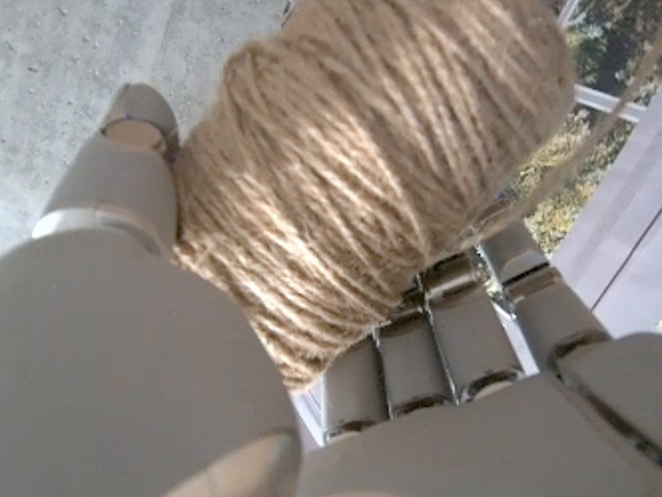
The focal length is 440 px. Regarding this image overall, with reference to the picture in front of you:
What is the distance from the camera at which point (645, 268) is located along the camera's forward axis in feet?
1.175

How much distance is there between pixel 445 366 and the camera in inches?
4.15

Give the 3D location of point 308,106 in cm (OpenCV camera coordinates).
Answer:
(-0.4, -2.5, 9.0)

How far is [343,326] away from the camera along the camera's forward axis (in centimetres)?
10.2

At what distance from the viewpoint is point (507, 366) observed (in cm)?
9.6

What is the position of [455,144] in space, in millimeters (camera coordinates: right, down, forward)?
(25, -19, 90)

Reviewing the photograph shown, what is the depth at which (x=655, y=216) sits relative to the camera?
361mm

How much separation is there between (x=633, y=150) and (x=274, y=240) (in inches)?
15.89

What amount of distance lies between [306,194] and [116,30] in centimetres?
84.0

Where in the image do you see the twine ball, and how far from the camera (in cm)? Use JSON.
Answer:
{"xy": [371, 124], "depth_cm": 8.8}

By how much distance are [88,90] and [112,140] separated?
2.710 feet

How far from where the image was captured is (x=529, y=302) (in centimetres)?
10.7

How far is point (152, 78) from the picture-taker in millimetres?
842

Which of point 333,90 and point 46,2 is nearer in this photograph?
point 333,90

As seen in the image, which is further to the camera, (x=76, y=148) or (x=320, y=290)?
(x=76, y=148)

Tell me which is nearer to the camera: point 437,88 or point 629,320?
point 437,88

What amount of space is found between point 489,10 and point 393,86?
21 millimetres

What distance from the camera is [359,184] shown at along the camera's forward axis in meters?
0.089
